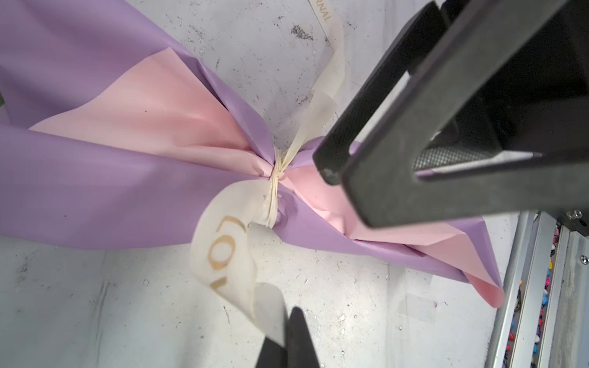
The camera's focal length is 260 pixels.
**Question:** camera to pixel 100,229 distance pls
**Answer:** 16 centimeters

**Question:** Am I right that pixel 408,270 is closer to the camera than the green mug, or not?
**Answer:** Not found

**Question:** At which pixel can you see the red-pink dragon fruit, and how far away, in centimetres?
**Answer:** Not found

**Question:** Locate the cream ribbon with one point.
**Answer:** 275,185

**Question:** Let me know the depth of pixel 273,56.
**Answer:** 28 centimeters

